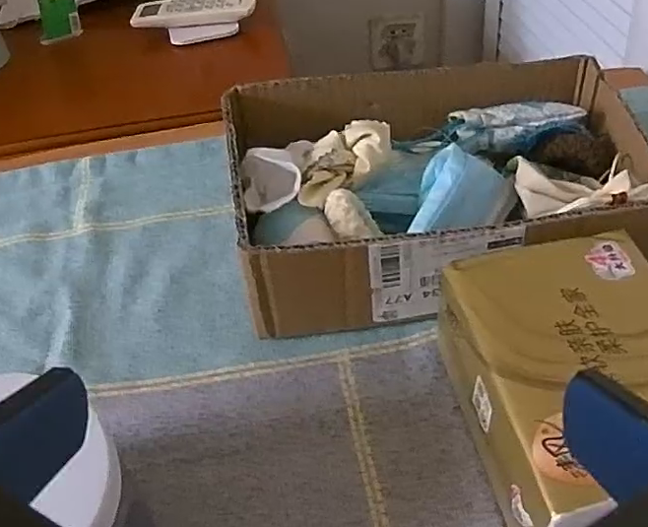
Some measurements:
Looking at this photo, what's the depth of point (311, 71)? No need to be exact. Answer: Its depth is about 43 inches.
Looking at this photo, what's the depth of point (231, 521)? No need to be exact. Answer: Its depth is about 12 inches.
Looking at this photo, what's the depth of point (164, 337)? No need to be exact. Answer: Its depth is about 15 inches.
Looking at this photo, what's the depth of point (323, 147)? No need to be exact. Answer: Its depth is about 15 inches.
